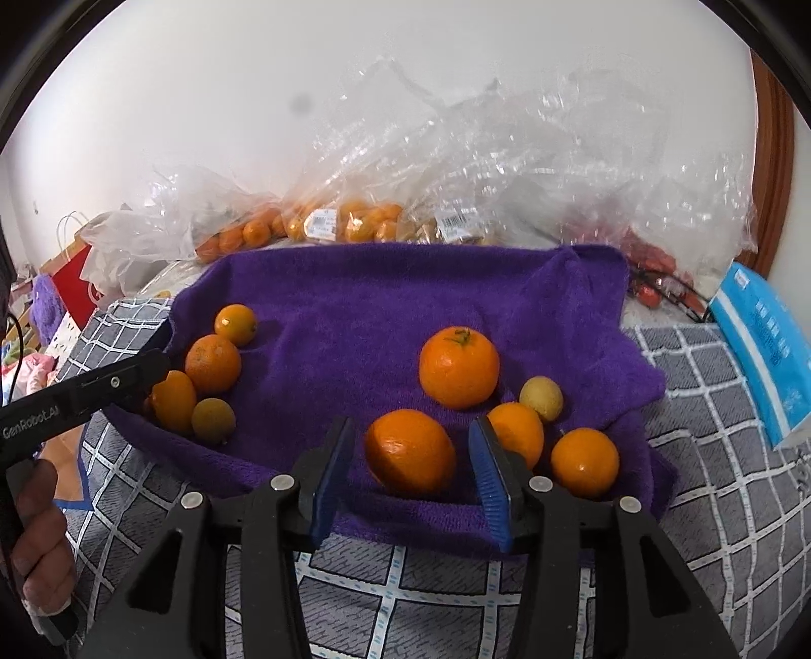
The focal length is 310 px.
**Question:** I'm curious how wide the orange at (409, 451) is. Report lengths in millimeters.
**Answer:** I'd estimate 34 millimeters.

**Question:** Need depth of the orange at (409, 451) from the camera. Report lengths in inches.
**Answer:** Somewhere near 4.5 inches.

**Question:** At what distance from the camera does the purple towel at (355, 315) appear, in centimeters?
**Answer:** Estimated at 23.7 centimeters.

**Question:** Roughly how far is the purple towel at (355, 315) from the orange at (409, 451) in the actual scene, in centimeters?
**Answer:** Somewhere around 14.5 centimeters.

